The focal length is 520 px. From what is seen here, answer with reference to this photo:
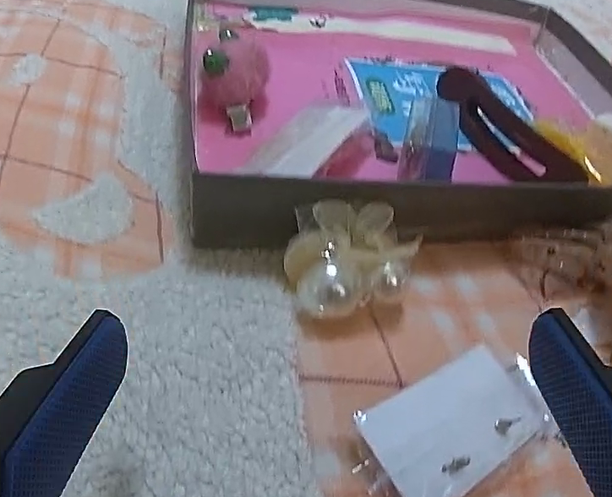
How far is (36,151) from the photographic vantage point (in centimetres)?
21.3

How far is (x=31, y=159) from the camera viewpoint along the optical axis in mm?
209

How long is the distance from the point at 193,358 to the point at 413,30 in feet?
1.003

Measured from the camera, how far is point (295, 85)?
0.285 meters

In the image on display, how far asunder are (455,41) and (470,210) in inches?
8.39

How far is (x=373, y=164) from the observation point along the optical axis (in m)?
0.254

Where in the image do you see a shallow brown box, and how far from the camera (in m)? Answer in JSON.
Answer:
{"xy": [248, 214], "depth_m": 0.193}

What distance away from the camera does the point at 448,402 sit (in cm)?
16.1

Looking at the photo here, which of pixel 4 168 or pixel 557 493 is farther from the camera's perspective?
pixel 4 168

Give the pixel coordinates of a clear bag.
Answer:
(347, 270)

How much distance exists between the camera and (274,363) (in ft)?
0.558

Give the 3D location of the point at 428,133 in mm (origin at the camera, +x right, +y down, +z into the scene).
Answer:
(56, -52, 229)

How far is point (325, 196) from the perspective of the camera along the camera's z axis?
18.9 cm

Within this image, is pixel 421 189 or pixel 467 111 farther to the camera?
pixel 467 111

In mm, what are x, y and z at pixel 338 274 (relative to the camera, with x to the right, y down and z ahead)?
(11, 9, 180)

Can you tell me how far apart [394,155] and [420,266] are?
72mm

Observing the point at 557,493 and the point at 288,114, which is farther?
the point at 288,114

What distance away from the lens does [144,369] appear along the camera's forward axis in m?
0.159

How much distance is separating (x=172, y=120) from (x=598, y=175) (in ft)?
0.762
